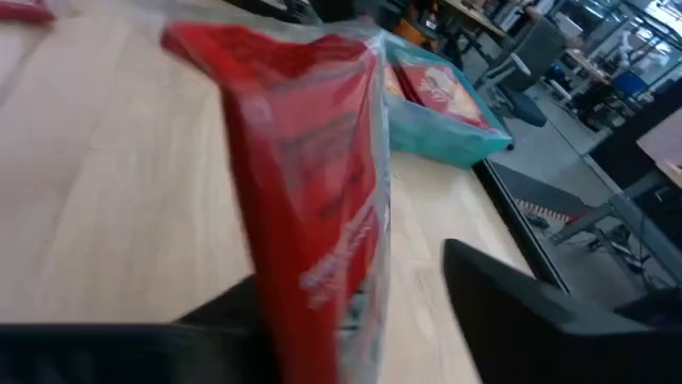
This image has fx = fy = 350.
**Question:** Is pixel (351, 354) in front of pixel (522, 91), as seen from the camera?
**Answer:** yes

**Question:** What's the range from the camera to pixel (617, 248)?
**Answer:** 2588 mm

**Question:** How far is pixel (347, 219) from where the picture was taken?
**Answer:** 66 mm

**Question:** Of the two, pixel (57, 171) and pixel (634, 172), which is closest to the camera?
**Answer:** pixel (57, 171)

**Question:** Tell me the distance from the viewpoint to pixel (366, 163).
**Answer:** 72 mm

